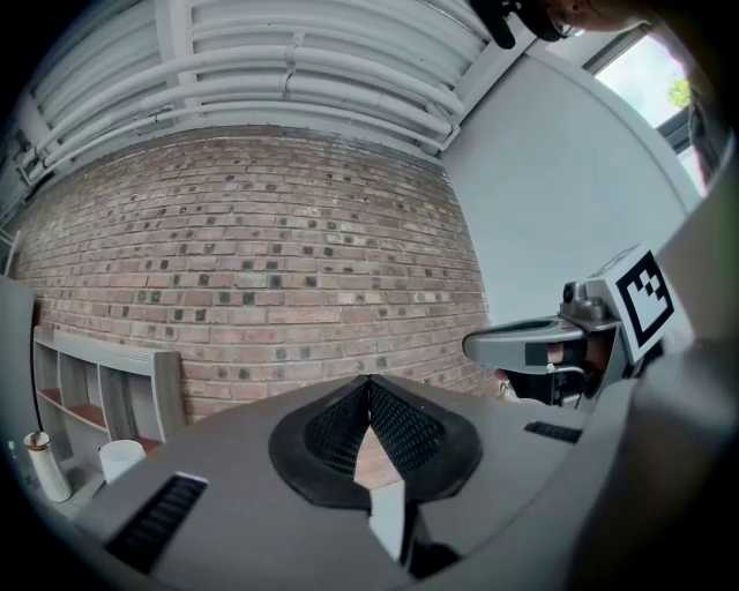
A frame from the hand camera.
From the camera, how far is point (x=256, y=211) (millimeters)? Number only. 556
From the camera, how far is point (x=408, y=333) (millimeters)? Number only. 658
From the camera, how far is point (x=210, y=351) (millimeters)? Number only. 407
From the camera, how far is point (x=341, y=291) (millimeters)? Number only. 603
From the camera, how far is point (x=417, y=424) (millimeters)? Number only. 61
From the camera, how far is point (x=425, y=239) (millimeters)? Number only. 820
